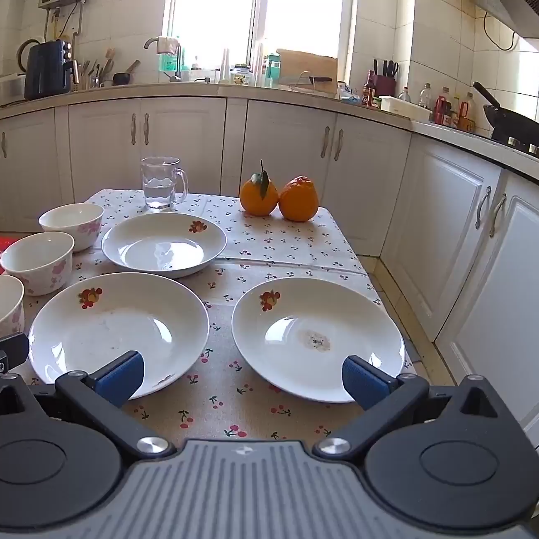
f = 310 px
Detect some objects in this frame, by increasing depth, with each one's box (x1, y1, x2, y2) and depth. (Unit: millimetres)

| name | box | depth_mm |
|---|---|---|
| white plate | [29, 273, 209, 398] | 305 |
| white plate | [232, 277, 405, 403] | 331 |
| white bowl | [0, 231, 75, 296] | 371 |
| white bowl | [39, 203, 104, 253] | 467 |
| white plate | [102, 212, 227, 278] | 479 |
| clear glass mug | [141, 157, 188, 209] | 563 |
| orange fruit | [239, 163, 278, 216] | 585 |
| orange fruit | [279, 176, 319, 222] | 588 |
| black air fryer | [17, 39, 79, 100] | 982 |
| sauce bottle | [434, 87, 449, 125] | 1138 |
| wooden cutting board | [277, 49, 337, 94] | 1341 |
| sauce bottle | [362, 70, 375, 107] | 1366 |

